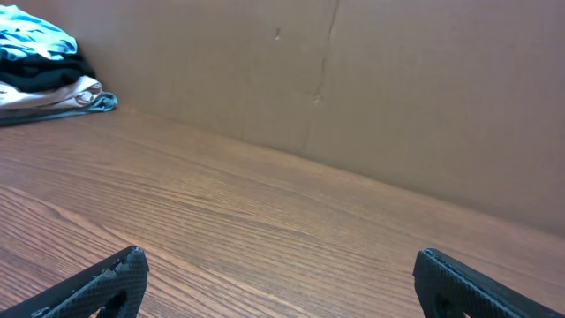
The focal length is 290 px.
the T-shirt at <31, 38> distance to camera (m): 0.572
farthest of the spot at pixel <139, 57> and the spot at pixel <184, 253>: spot at pixel <139, 57>
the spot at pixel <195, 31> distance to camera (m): 0.602
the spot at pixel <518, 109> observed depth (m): 0.510
